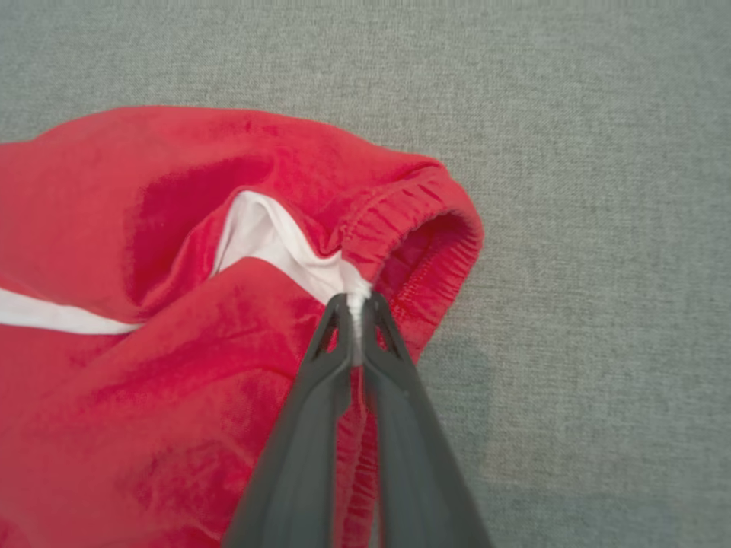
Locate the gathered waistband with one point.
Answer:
(419, 220)

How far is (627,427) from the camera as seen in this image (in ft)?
0.42

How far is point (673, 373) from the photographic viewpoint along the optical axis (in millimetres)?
132

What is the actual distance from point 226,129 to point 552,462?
0.16m

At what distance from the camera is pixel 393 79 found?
0.510ft

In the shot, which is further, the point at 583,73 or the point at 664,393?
the point at 583,73

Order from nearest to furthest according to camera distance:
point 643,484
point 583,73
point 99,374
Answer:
point 99,374 < point 643,484 < point 583,73

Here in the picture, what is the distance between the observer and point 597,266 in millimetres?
138

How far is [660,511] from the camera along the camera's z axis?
0.12 metres

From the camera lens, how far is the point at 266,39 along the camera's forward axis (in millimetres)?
163

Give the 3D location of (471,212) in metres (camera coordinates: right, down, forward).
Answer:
(0.033, -0.019, 0.118)

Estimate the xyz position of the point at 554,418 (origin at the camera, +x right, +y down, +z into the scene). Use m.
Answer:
(0.064, 0.049, 0.130)

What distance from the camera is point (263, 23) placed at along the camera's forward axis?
0.17 metres

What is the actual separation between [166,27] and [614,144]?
203 millimetres

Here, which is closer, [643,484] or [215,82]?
[643,484]

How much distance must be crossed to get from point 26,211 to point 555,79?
19.5 cm

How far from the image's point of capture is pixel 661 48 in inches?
6.15
